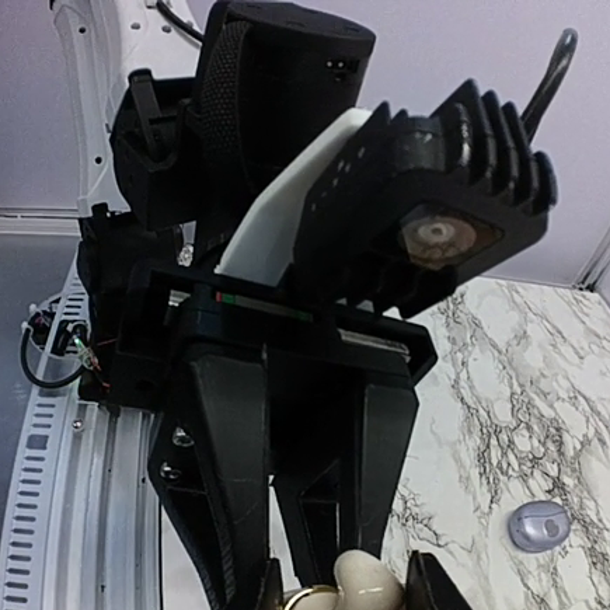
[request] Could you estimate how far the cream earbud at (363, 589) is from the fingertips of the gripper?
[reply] 0.004 metres
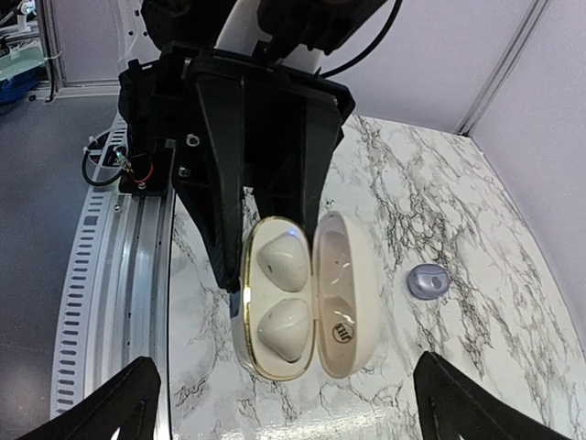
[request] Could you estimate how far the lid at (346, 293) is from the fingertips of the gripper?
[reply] 0.034 metres
